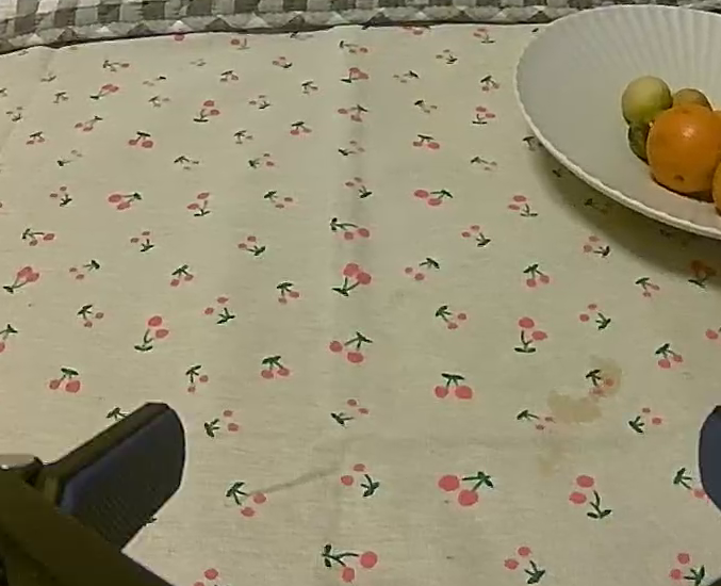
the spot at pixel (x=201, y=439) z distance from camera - 11 inches
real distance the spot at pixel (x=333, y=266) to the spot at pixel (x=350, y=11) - 8 inches
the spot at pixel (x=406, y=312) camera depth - 13 inches
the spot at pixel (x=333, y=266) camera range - 13 inches
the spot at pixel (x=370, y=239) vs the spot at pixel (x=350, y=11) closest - The spot at pixel (x=370, y=239)
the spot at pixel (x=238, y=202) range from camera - 15 inches
